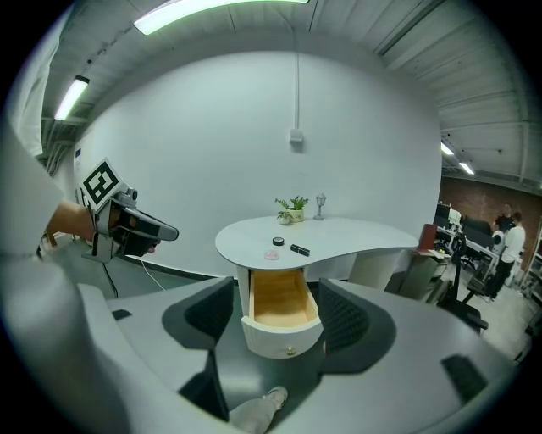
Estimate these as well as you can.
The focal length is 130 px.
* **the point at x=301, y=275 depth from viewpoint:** 544 millimeters.
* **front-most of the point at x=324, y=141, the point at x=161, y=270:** The point at x=324, y=141.
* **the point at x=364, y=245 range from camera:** 526 millimeters.
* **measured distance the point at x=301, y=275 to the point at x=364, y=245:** 333 millimeters.
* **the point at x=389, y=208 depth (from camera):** 981 millimeters.
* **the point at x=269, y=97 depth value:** 771 millimeters.
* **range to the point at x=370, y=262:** 691 millimeters.
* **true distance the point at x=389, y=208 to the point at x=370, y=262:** 677 millimeters.
